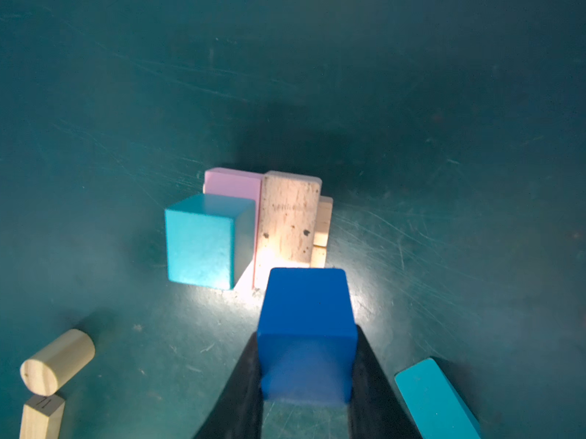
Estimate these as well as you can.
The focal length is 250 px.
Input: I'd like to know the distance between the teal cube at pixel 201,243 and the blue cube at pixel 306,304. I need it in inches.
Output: 2
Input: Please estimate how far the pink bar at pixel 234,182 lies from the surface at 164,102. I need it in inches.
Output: 3
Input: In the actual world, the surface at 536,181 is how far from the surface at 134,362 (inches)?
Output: 12
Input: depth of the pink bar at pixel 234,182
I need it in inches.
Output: 5
